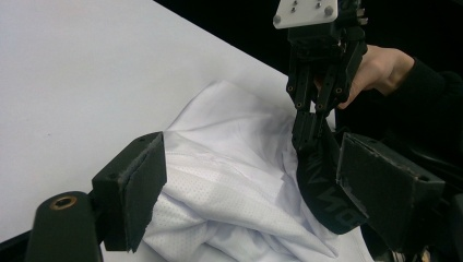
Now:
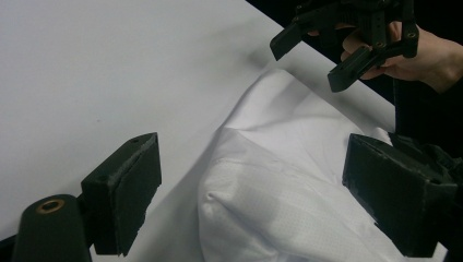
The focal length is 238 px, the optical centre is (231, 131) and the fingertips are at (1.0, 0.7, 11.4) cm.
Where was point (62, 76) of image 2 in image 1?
[14, 100]
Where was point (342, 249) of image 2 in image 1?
[259, 213]
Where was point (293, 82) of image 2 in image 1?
[234, 90]
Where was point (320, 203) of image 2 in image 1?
[243, 181]
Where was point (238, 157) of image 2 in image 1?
[170, 150]
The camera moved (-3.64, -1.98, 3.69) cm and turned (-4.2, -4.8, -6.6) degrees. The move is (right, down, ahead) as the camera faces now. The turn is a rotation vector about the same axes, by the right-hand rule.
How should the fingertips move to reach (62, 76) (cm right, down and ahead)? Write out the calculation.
Match in image 1: (14, 100)
Lens distortion: small
Without the rotation = (14, 100) rotated by (4.2, 4.8, 6.6) degrees = (51, 62)
Disparity in y = 62 - 76 = -14 px
Pixels from centre = 62 - 131 = -69 px
Depth = (focal length * move down - pixels from centre * move ahead) / disparity = (238 * (-1.98) - (-69) * 3.69) / (-14) = (-471.24 - (-254.61)) / (-14) = -216.63 / (-14) = 15.5 cm
Right of the camera ~ -11.2 cm
Down from the camera ~ -3.6 cm
Offset = (right, down, depth) - fingertips = (-11.2, -3.6, 15.5) - (1.0, 0.7, 11.4) = (-12.2, -4.3, 4.1) cm
Is that point where the fingertips would close? no
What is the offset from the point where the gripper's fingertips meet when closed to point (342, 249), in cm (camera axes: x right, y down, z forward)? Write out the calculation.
Match in image 1: (259, 213)
Lens distortion: small
Without the rotation = (259, 213) rotated by (4.2, 4.8, 6.6) degrees = (270, 199)
Disparity in x = 270 - 342 = -72 px
Pixels from centre = 270 - 231 = 39 px
Depth = (focal length * move right - pixels from centre * move ahead) / disparity = (238 * (-3.64) - 39 * 3.69) / (-72) = (-866.32 - 143.91) / (-72) = -1010.23 / (-72) = 14.0 cm
Right of the camera = (x - centre x) * depth / focal length = (342 - 231) * 14.0 / 238 = 6.5 cm
Down from the camera = (y - centre y) * depth / focal length = (249 - 131) * 14.0 / 238 = 6.9 cm
Offset = (right, down, depth) - fingertips = (6.5, 6.9, 14.0) - (1.0, 0.7, 11.4) = (5.5, 6.2, 2.6) cm
Is that point where the fingertips would close? no
